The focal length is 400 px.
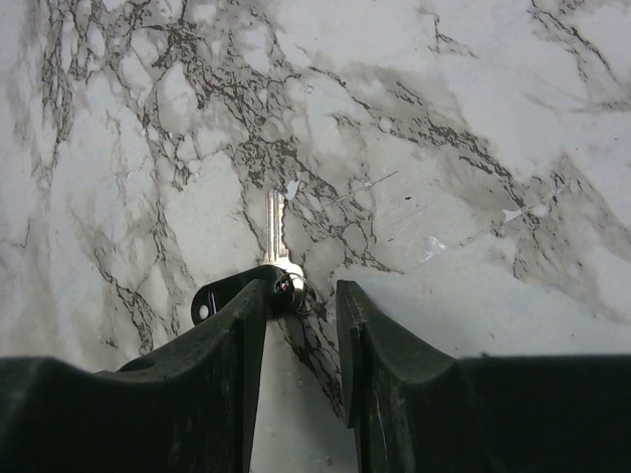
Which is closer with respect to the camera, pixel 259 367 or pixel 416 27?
pixel 259 367

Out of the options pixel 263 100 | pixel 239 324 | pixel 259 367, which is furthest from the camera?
pixel 263 100

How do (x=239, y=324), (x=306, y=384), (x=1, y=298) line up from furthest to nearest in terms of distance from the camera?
(x=1, y=298)
(x=306, y=384)
(x=239, y=324)

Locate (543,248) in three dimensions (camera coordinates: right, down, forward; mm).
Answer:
(78, 4, 135)

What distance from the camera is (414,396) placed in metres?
0.047

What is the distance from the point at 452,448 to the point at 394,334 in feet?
0.169

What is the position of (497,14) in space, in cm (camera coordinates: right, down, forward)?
(7.2, -8.8, 15.4)

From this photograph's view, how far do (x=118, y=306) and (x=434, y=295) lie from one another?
0.476ft

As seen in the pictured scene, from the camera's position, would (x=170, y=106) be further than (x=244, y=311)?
Yes

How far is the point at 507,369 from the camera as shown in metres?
0.034

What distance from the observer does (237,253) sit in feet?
0.565

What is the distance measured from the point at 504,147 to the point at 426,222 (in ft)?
0.130

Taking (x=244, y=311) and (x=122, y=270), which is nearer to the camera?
(x=244, y=311)

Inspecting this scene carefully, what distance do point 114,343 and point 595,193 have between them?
20.8cm

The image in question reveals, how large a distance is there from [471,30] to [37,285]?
241 mm

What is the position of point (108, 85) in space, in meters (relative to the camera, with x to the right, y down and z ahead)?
(-0.114, -0.083, 0.217)

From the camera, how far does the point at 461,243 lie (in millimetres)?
143

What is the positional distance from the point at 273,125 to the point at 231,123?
22mm

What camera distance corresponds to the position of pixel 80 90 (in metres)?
0.224

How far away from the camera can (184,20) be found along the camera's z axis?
8.16 inches

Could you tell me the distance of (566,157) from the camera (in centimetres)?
13.7

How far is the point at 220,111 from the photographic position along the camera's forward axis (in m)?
0.189

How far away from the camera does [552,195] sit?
0.137 metres
